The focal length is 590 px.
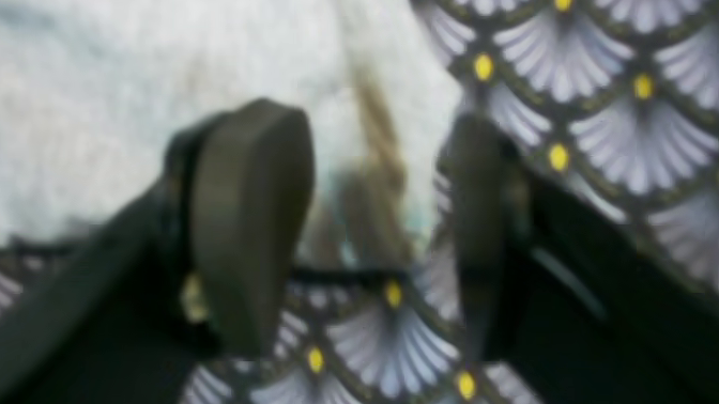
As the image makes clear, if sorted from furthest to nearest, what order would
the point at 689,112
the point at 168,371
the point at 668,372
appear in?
the point at 689,112
the point at 168,371
the point at 668,372

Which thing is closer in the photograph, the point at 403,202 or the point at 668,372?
the point at 668,372

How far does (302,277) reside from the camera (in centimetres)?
15.1

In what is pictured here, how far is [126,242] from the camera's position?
0.083 metres

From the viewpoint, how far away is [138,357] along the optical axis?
0.259 feet

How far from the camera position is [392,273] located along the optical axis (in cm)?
14.8

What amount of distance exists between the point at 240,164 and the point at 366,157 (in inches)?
2.64

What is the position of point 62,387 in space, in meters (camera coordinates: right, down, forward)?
(-0.032, 0.020, 0.063)

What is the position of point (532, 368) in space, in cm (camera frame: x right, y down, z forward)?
(2.6, 2.5, 8.8)

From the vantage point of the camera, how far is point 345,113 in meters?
0.149

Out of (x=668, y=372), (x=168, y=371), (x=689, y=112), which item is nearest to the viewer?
(x=668, y=372)

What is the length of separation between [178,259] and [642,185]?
0.363 ft

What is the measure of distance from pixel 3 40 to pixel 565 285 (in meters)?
0.157

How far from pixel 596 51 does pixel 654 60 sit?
0.045 ft

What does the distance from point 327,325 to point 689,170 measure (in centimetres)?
9.6

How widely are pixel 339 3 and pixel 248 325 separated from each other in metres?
0.093

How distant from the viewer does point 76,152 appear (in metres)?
0.155

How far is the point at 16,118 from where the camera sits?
0.516 feet

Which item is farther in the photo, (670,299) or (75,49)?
(75,49)

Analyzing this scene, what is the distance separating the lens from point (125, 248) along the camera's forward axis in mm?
81

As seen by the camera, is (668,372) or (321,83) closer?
(668,372)

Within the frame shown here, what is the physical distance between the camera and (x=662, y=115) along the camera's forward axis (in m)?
0.140

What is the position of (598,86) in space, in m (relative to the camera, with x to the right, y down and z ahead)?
(0.058, -0.028, 0.142)
